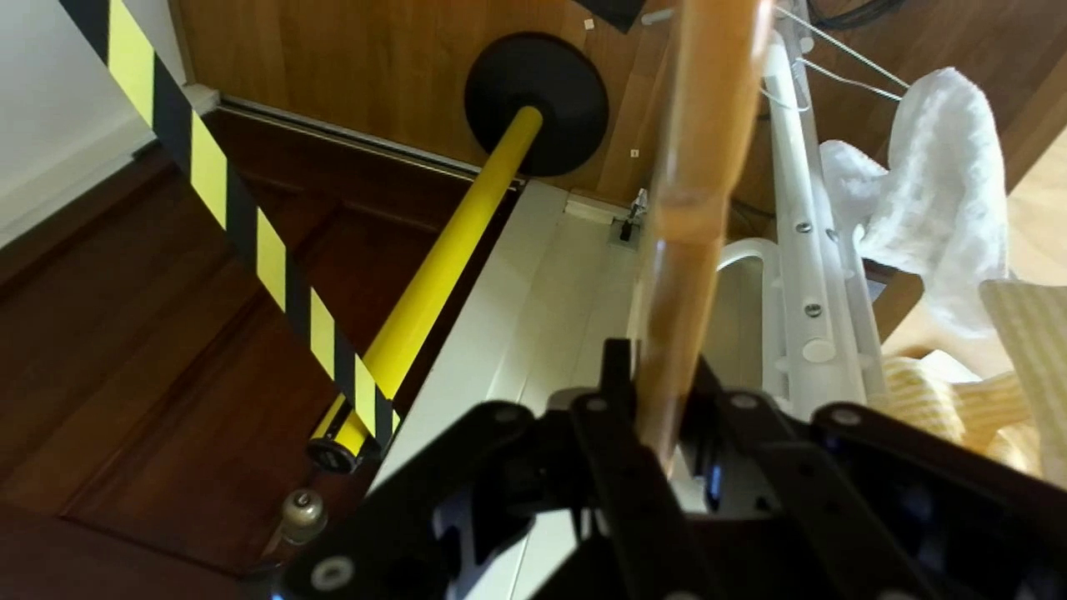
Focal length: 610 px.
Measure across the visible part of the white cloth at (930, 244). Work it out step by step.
True span ≈ 18.8 cm
Edges: (899, 104), (948, 326)
Span in pixels = √((948 - 899)² + (326 - 104)²) = 227 px
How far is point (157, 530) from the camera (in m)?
0.883
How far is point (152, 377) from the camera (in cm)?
105.1
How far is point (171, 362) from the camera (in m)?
1.079
